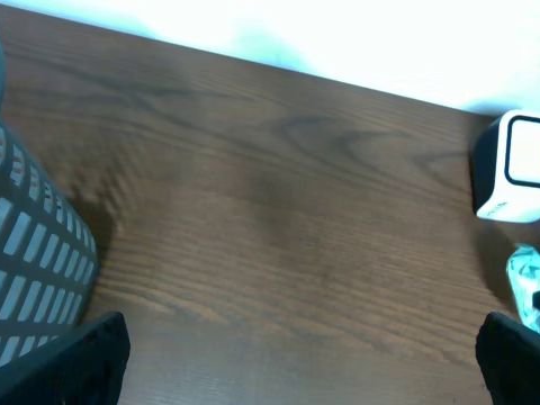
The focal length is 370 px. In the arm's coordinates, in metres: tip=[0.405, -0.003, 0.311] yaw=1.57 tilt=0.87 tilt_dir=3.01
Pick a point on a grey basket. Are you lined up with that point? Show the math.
Grey basket: at (18, 248)
Spot straight below the gripper: (253, 351)
Gap right in the picture ≈ -0.156 m
Gap up in the picture ≈ 0.054 m
Picture right, in the arm's axes = (cos(yaw), sin(yaw)) = (cos(1.57), sin(1.57)) = (0.001, 1.000)
Picture up, in the arm's axes = (-sin(yaw), cos(yaw)) = (-1.000, 0.001)
Move = gap right × picture right + gap up × picture up = -0.156 × (0.001, 1.000) + 0.054 × (-1.000, 0.001) = (-0.054, -0.156) m
New position = tip + move = (0.405, -0.003) + (-0.054, -0.156) = (0.351, -0.159) m
Length of the move = √((-0.054)² + (-0.156)²) = 0.165 m
Lined up (within 0.02 m)? 0.165 ≥ 0.02, so no
